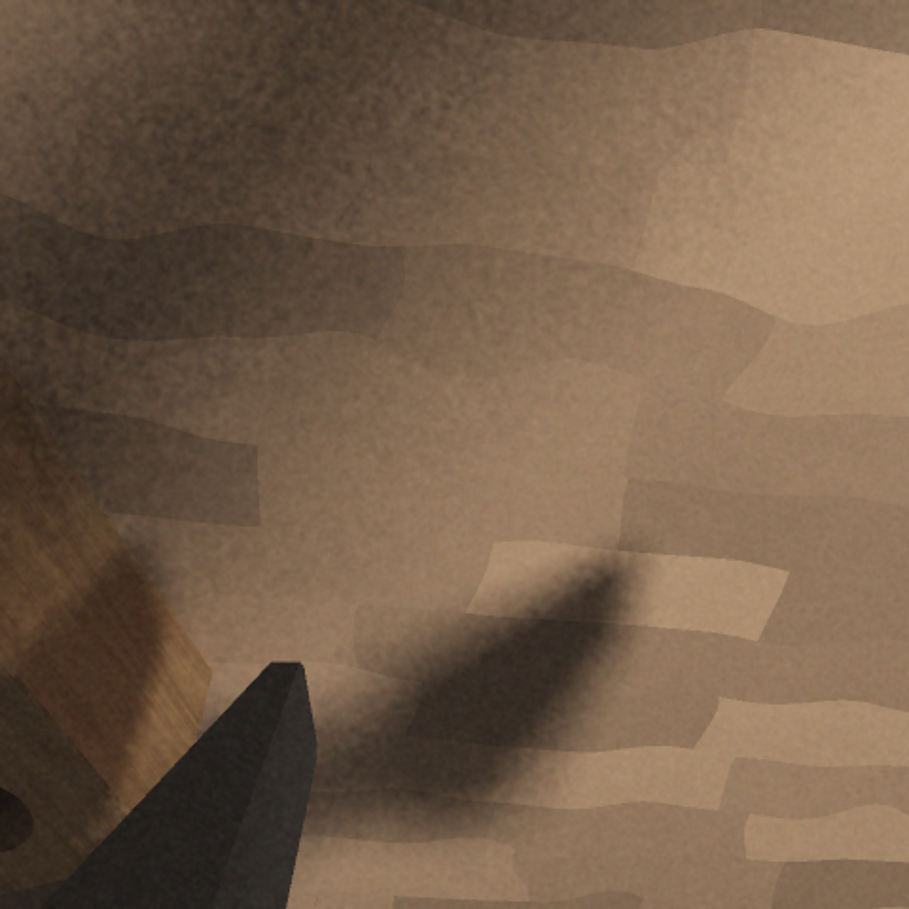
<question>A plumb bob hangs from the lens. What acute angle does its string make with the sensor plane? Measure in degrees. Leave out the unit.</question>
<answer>55</answer>
